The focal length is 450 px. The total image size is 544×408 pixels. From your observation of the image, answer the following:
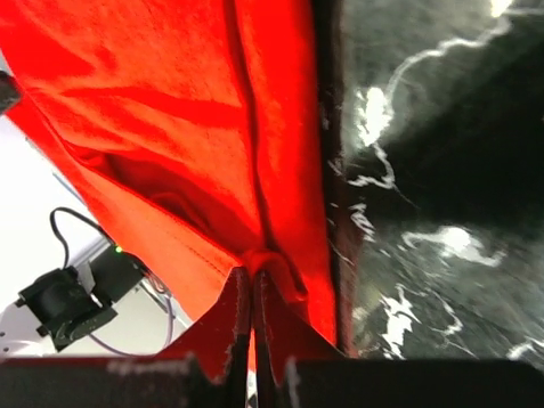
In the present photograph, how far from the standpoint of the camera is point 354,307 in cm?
15.6

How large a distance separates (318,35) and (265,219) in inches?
2.54

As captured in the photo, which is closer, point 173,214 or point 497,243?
point 497,243

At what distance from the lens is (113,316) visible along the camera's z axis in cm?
56.5

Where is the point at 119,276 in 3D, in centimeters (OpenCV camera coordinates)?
(-19.6, 9.3, 56.2)

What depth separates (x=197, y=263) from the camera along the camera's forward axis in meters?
0.193

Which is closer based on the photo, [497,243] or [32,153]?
[497,243]

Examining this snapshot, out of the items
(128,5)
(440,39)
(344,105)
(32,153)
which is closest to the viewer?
(440,39)

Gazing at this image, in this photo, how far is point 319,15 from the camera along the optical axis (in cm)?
7.6

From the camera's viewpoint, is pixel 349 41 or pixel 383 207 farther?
pixel 383 207

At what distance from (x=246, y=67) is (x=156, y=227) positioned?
0.390ft

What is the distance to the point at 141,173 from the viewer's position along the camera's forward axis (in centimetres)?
18.1

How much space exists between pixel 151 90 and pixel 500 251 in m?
0.099

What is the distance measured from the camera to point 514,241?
0.078 m

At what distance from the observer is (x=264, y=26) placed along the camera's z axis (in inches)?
3.17

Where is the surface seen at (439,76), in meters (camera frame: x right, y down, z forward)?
(0.025, -0.019, 0.066)

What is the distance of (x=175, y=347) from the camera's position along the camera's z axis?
8.3 centimetres

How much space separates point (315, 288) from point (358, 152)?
69mm

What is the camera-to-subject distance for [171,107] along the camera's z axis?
12.8 centimetres

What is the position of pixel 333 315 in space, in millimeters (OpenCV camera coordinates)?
(23, 41, 165)

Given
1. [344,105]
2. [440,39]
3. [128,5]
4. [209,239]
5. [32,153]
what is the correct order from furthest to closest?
[32,153]
[209,239]
[128,5]
[344,105]
[440,39]

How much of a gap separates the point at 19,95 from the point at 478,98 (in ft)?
0.836
